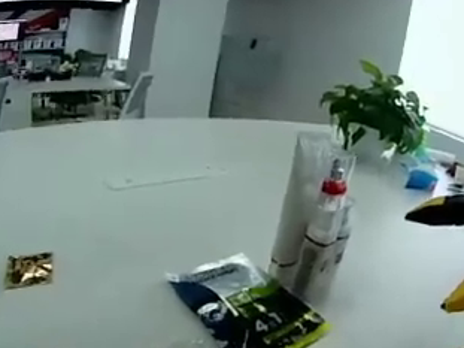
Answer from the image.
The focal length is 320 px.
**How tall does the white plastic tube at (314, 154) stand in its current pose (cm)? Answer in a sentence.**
It's 17.8 centimetres tall.

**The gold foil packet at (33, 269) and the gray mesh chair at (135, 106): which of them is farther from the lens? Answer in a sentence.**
The gray mesh chair lies farther out.

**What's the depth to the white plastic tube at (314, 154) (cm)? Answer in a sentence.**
Its depth is about 31.5 centimetres.

